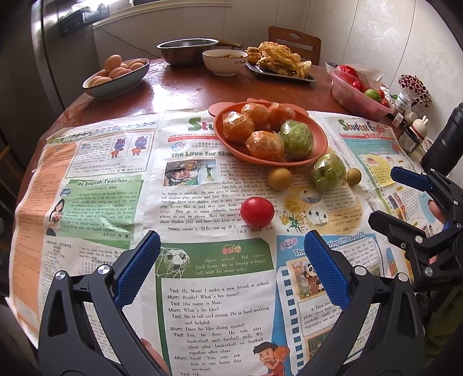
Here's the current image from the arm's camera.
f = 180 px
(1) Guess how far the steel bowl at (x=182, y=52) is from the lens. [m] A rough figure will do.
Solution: 0.37 m.
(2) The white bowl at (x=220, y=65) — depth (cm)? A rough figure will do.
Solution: 35 cm.
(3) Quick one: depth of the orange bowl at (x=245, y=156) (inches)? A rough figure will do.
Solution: 7 in.
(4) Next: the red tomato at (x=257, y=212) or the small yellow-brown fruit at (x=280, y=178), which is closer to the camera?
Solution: The red tomato.
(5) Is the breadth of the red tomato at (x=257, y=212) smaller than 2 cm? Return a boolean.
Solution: False
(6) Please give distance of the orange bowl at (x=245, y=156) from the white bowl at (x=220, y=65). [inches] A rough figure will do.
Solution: 12 in.
